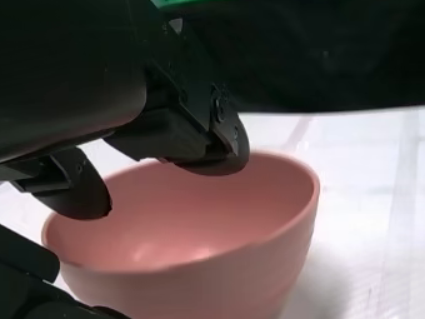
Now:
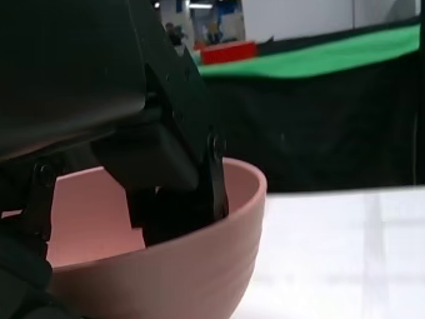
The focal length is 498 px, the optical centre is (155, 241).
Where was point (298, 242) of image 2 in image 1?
[335, 158]
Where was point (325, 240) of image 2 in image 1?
[361, 157]
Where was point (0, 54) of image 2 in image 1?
on the gripper
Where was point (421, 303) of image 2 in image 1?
out of view
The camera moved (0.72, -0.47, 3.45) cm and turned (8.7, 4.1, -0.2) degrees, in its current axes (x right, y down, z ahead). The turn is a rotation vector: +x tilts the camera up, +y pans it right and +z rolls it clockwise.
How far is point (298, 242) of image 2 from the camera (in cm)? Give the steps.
Same point in image 1: (335, 158)
Lens distortion: small
With the camera's turn undone = (335, 158) rotated by (-8.7, -4.1, 0.2) degrees = (294, 236)
Shift in y = 236 - 242 = -6 px, too small to triangulate
Depth by eye ≈ 34.7 cm
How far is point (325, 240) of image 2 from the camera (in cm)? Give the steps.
Same point in image 1: (361, 157)
Lens distortion: small
With the camera's turn undone = (361, 157) rotated by (-8.7, -4.1, 0.2) degrees = (318, 235)
Shift in x = 318 - 325 = -7 px, too small to triangulate
Depth by eye ≈ 34.1 cm
